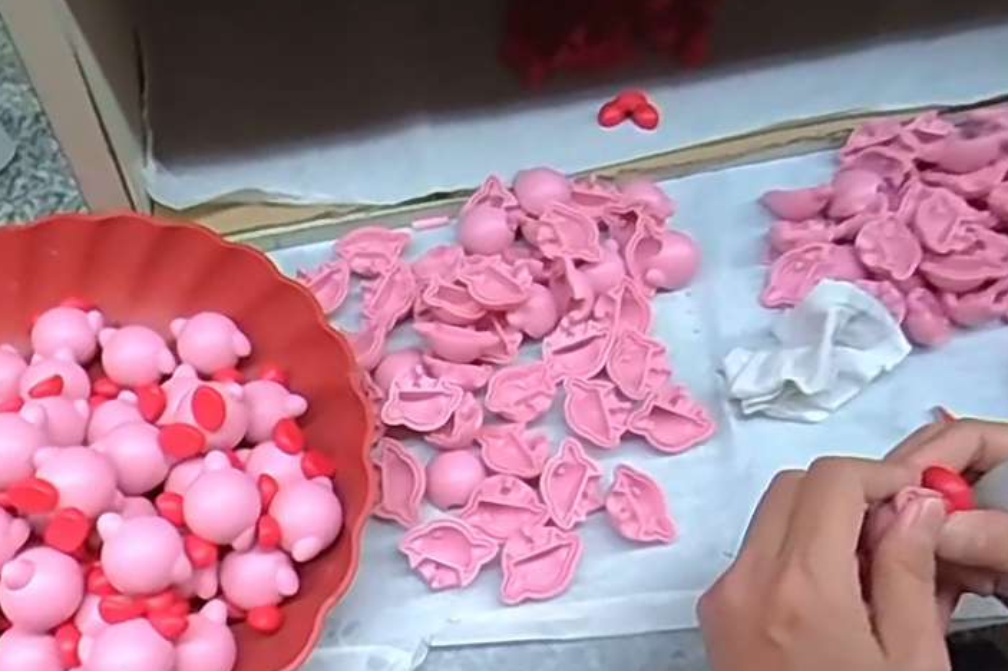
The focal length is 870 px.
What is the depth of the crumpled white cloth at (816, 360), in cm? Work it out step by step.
Edge pixels: (741, 413), (882, 304)
Actual span ≈ 7.9 cm
Span in pixels = √((882 - 741)² + (413 - 304)²) = 178 px
Distance = focal length · actual span / span in pixels = 870 · 7.9 / 178 = 38.6 cm
